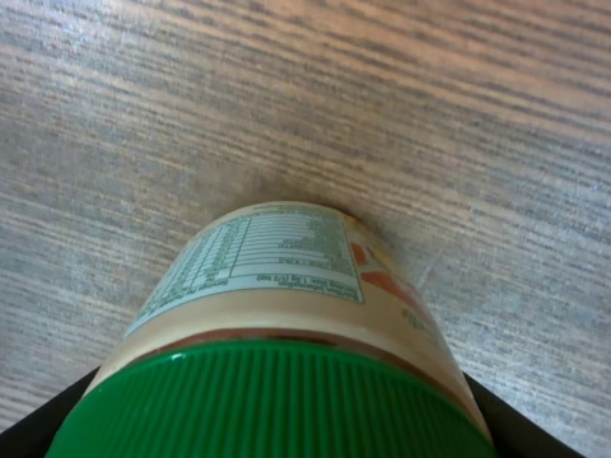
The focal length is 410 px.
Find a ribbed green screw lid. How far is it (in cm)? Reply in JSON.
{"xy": [233, 398], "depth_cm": 5.3}
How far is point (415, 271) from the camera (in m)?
0.112
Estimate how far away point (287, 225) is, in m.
0.096
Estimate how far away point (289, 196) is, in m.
0.108
